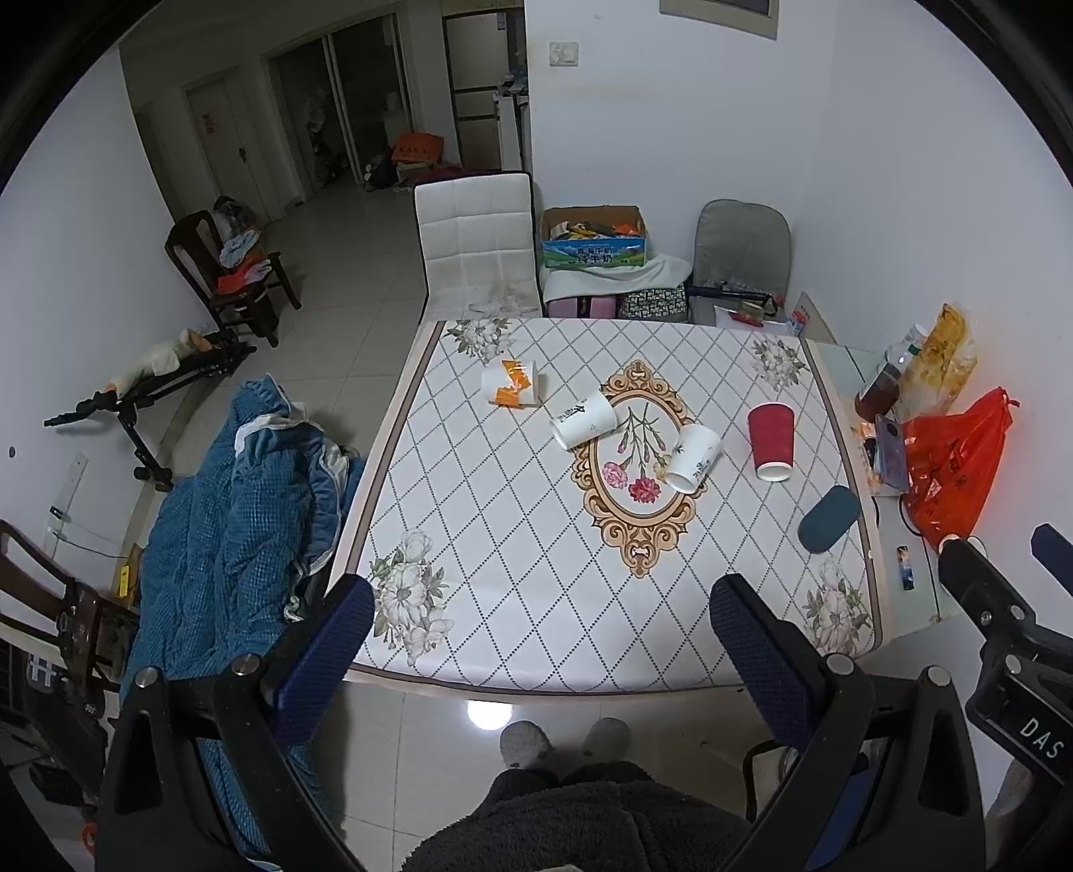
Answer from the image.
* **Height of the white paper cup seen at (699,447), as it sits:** 0.07 m
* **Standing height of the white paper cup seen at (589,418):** 0.07 m
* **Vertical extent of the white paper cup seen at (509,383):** 0.08 m
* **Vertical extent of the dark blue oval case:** 0.07 m
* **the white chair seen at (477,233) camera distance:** 1.29 m
